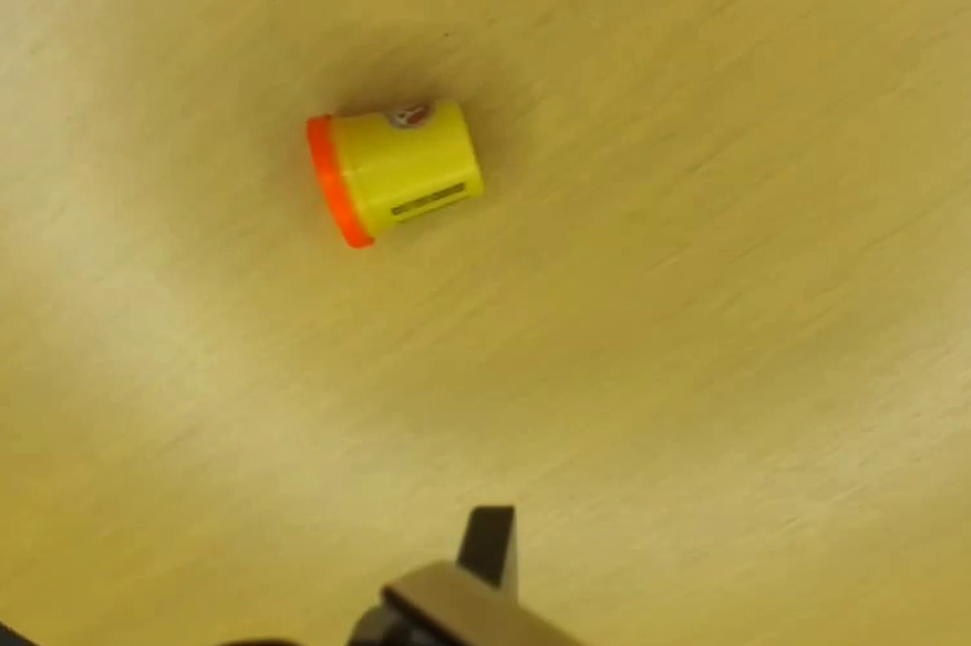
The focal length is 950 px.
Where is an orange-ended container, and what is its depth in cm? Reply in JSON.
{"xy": [397, 167], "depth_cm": 34.3}
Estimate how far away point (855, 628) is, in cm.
53.8
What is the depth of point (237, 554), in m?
0.494
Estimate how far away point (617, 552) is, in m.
0.501
